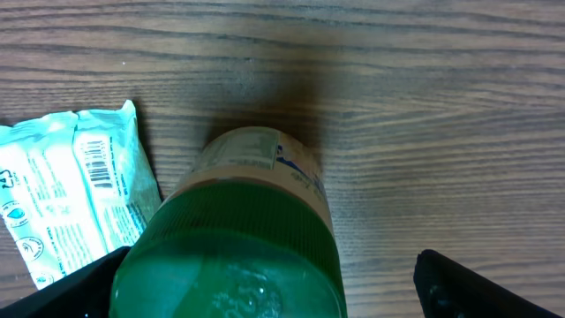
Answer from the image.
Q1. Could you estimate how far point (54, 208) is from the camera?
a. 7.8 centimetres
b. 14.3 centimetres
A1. b. 14.3 centimetres

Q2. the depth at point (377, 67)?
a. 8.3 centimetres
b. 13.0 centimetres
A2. b. 13.0 centimetres

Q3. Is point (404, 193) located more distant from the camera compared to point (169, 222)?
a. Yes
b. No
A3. a. Yes

